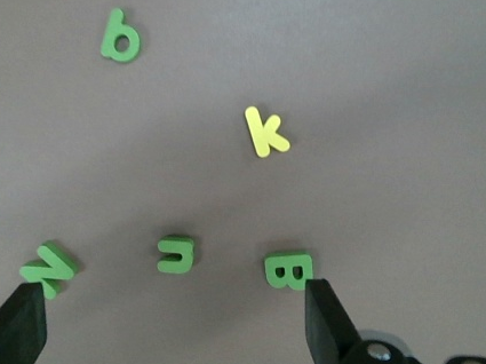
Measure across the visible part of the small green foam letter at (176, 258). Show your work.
Physical size ≈ 2.5 cm
Endpoints: (176, 236), (176, 273)
Size in the image = 273 - 236 = 37 px
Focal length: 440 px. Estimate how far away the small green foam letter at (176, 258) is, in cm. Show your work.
Depth = focal length × physical size / size in the image = 440 × 2.5 / 37 = 29.7 cm
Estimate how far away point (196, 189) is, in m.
0.301
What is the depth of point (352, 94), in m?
0.286
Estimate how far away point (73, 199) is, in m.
0.309
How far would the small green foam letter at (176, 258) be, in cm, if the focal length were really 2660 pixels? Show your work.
Depth = focal length × physical size / size in the image = 2660 × 2.5 / 37 = 179.7 cm
